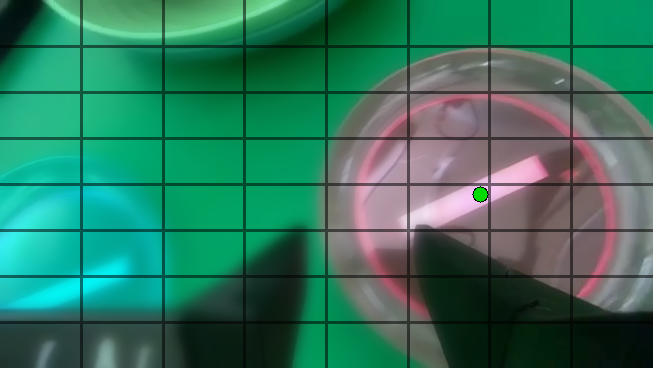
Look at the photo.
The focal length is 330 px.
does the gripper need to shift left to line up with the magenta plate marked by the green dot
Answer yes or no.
No

